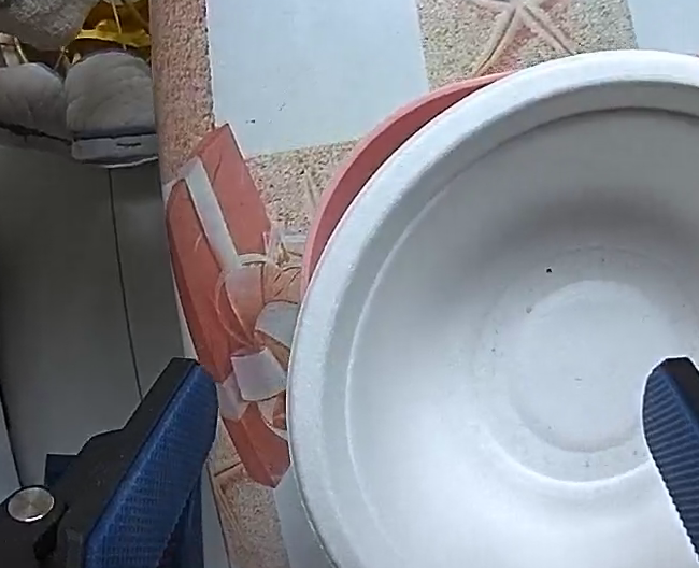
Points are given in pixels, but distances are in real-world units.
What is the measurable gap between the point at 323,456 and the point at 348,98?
0.099m

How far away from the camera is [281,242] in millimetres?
175

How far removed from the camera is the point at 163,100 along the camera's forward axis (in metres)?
0.187

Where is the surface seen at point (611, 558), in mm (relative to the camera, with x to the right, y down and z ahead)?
(56, 63, 131)

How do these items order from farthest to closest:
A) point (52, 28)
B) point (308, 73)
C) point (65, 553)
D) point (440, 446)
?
point (52, 28)
point (308, 73)
point (440, 446)
point (65, 553)

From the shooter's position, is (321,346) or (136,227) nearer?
(321,346)

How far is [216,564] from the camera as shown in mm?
749

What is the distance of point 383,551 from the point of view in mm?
117

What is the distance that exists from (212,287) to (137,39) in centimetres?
52.0

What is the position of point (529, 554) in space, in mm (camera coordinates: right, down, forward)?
(37, 60, 133)

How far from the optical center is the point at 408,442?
131mm

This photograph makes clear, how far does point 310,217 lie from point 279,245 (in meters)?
0.011

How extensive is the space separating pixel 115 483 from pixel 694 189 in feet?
0.387

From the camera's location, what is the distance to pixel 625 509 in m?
0.138

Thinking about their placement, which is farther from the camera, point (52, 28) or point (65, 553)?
point (52, 28)

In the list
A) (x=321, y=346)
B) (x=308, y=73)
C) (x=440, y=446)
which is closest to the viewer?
(x=321, y=346)

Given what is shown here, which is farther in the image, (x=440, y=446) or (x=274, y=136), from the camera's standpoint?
(x=274, y=136)

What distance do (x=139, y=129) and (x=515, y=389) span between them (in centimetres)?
37.6

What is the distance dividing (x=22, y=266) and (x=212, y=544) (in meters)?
0.409

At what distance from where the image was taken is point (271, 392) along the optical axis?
177mm

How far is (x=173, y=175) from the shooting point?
0.187 meters

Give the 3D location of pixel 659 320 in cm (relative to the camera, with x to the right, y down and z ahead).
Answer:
(7.0, 1.0, 14.0)

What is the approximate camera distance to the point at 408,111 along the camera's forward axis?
168 mm
